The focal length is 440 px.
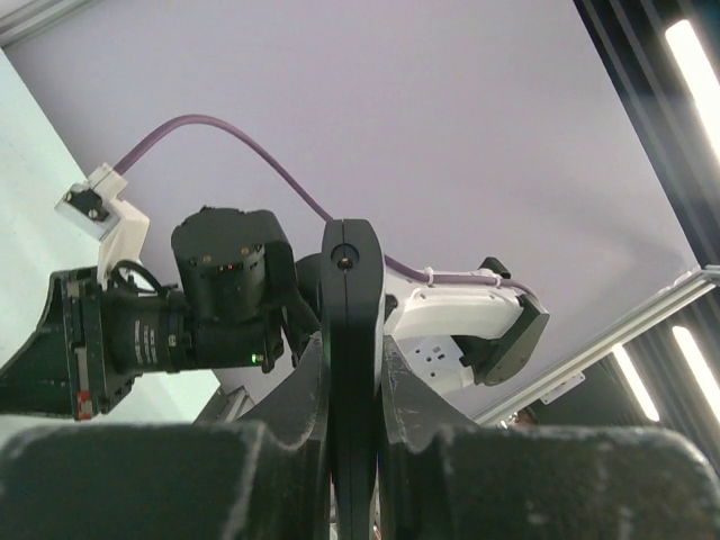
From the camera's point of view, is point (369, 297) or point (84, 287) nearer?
point (369, 297)

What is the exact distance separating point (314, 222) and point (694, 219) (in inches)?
94.17

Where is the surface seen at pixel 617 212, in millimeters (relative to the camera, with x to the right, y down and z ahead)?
(517, -126, 891)

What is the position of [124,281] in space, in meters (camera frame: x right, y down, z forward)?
(-0.174, 0.006, 0.316)

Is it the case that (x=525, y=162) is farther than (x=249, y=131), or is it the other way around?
(x=525, y=162)

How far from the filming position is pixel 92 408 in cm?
28.6

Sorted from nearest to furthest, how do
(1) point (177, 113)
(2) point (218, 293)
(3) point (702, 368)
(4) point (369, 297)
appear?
(4) point (369, 297) → (2) point (218, 293) → (1) point (177, 113) → (3) point (702, 368)

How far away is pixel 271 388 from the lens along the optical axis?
0.835m

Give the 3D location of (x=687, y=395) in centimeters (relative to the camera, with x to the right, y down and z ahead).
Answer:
(205.8, 77.4, 276.3)

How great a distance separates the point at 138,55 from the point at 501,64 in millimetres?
656

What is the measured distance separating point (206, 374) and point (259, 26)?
608mm

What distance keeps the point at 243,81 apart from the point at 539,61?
0.561 metres

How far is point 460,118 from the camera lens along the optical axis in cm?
83.2

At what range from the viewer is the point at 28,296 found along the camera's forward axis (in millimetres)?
425

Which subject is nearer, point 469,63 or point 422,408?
point 422,408

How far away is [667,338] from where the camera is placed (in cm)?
278.1

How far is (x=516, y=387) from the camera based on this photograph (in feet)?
2.970

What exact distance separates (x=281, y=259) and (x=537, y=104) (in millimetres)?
757

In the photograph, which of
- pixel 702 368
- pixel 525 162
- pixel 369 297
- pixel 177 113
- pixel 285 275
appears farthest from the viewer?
pixel 702 368

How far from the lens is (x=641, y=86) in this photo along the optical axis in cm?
240.5

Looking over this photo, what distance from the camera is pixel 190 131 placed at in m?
0.773

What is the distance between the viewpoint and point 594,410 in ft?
3.316

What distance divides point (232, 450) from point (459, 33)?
3.047ft
